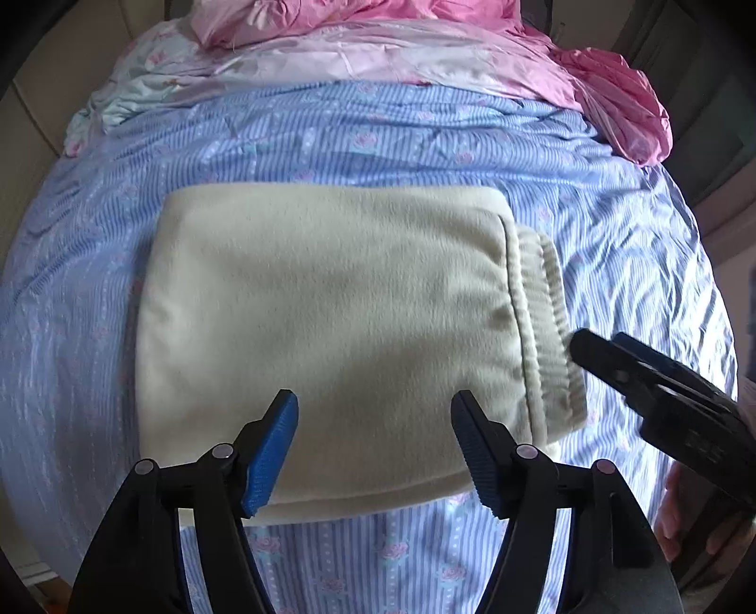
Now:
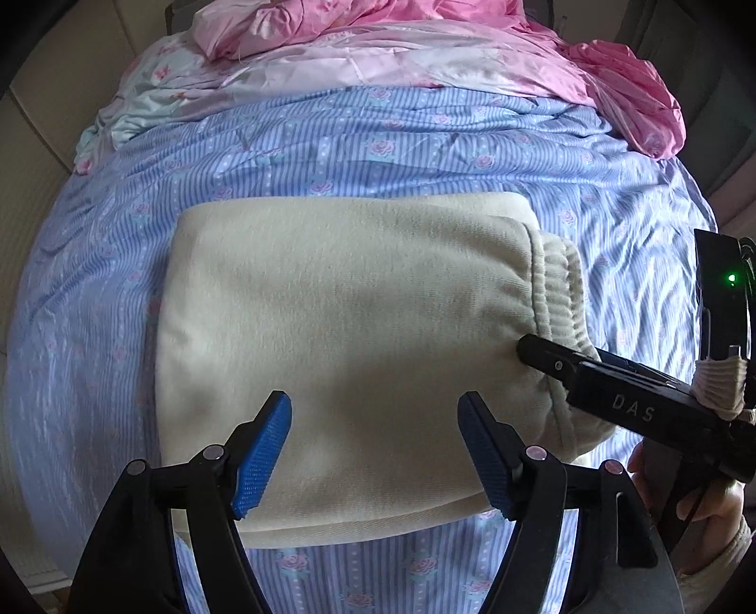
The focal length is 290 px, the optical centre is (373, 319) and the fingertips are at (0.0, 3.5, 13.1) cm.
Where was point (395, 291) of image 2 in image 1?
[369, 273]
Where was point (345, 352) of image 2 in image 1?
[319, 331]
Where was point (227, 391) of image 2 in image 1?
[204, 369]
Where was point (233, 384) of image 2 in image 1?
[210, 361]
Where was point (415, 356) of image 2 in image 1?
[388, 337]
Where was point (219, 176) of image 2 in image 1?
[206, 161]
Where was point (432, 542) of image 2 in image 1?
[403, 526]
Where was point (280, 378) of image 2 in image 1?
[257, 356]
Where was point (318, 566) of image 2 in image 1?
[290, 547]
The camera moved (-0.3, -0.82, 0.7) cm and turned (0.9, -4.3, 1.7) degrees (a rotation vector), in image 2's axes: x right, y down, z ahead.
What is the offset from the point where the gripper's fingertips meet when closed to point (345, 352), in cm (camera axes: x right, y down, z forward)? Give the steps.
Same point in image 1: (319, 331)
Lens distortion: small
Corrected for the turn = (319, 331) rotated by (-0.9, 4.3, -1.7) degrees = (342, 337)
Parallax in y = 337 - 352 = -15 px
Pixels from centre = 337 - 319 = 18 px
Depth = (focal length × move down - pixels from centre × move ahead) / parallax = (290 × (-0.82) - 18 × 0.7) / (-15) = (-237.8 - 12.6) / (-15) = -250.4 / (-15) = 16.7 cm
Right of the camera = (x - centre x) × depth / focal length = (345 - 373) × 16.7 / 290 = -1.6 cm
Down from the camera = (y - centre y) × depth / focal length = (352 - 319) × 16.7 / 290 = 1.9 cm
Offset = (right, down, depth) - fingertips = (-1.6, 1.9, 16.7) - (0.0, 3.5, 13.1) = (-1.6, -1.6, 3.6) cm
Would closing now pinch that exact spot? no
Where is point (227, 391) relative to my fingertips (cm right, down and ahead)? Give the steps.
Same point in image 1: (204, 369)
Lens distortion: too large to triangulate
Depth by eye ≈ 15.9 cm
Right of the camera ≈ -9.1 cm
Down from the camera ≈ 4.5 cm
Offset = (right, down, depth) - fingertips = (-9.1, 4.5, 15.9) - (0.0, 3.5, 13.1) = (-9.1, 1.0, 2.8) cm
Would closing now pinch that exact spot? no
